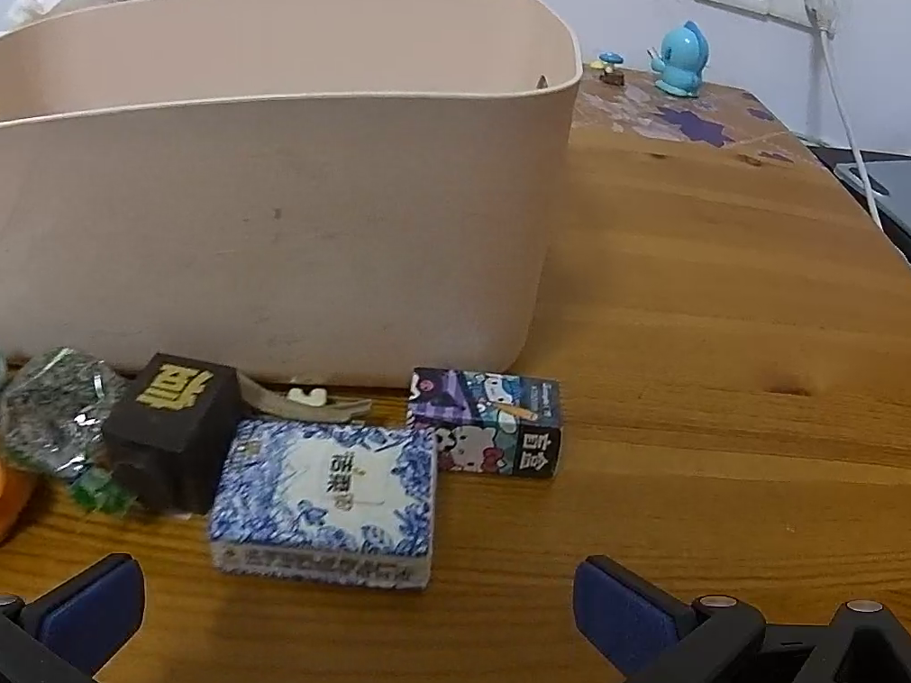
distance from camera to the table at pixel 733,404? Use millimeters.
Approx. 242 millimeters.
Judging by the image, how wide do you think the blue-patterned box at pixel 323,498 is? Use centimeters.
Approx. 6.3 centimeters.
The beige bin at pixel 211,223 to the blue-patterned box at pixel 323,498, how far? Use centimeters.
Approx. 8.7 centimeters.
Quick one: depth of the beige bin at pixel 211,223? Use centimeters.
Approx. 18.9 centimeters.
